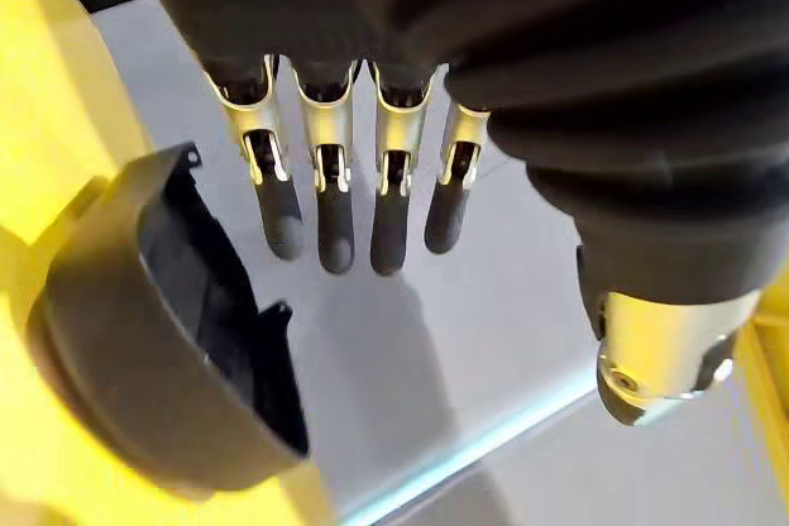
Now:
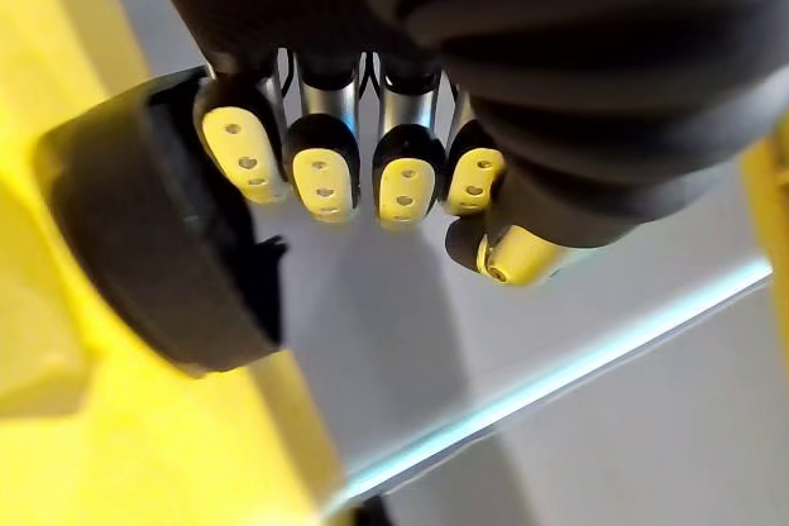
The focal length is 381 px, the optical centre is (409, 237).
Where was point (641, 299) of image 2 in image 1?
hidden
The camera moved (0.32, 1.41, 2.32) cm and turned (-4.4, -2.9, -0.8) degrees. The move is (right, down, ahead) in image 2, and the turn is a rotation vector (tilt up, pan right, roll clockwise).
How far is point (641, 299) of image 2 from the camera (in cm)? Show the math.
Same point in image 1: hidden, so can't triangulate
Depth ≈ 90.9 cm
